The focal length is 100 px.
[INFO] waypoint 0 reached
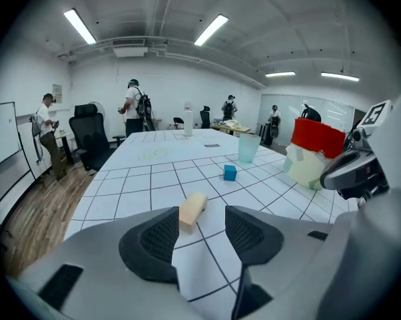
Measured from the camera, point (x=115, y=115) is 2.46m away.
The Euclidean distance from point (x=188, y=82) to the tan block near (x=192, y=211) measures 4.07m.
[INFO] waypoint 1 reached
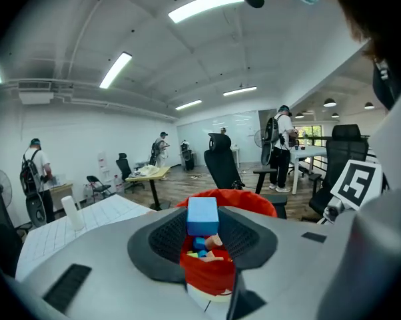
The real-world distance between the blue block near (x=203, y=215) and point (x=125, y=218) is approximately 0.57m.
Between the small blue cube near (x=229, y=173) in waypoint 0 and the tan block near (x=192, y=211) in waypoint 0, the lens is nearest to the tan block.
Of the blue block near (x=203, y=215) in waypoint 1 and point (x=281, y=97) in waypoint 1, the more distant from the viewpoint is point (x=281, y=97) in waypoint 1.
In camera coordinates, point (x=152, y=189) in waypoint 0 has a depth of 0.21m.
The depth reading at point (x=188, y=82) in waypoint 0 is 3.03m.
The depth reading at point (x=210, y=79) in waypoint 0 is 3.25m.
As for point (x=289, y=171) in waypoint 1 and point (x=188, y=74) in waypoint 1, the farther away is point (x=188, y=74) in waypoint 1.
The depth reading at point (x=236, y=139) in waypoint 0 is 0.70m.
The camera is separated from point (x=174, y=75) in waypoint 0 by 2.76m.
